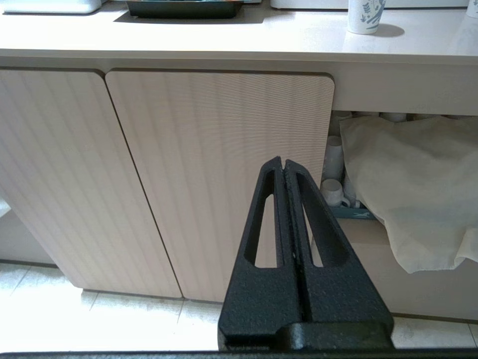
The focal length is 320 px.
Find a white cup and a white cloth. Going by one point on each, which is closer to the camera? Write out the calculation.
White cup: at (331, 186), depth: about 87.8 cm
White cloth: at (464, 181), depth: about 78.8 cm
Compare the depths: 78.8 < 87.8
Closer to the camera: white cloth
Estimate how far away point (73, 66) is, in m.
0.580
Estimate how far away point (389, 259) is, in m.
0.866
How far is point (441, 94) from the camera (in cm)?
54.5
